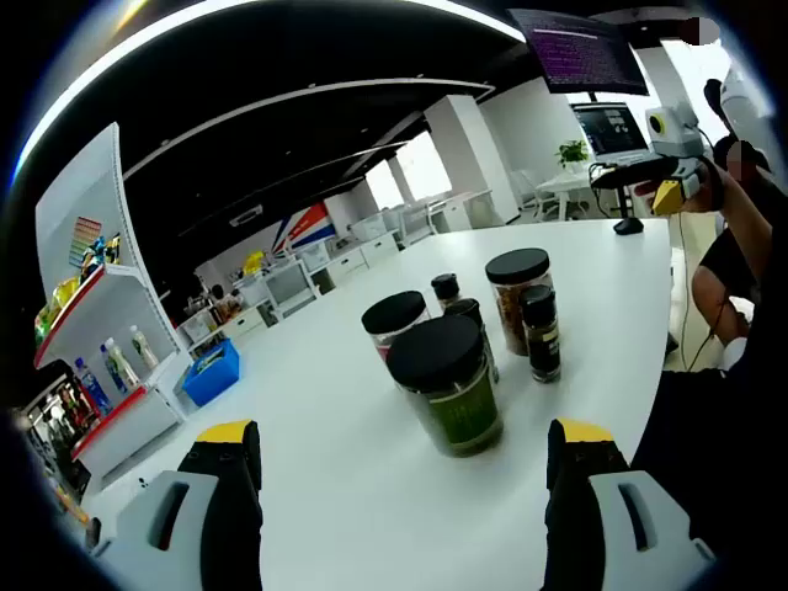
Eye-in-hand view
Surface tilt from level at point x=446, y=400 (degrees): 89 degrees
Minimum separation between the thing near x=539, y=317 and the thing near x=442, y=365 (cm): 5.4 cm
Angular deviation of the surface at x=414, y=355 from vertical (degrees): 89 degrees
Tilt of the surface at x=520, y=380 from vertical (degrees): 90 degrees
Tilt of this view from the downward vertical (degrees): 72 degrees
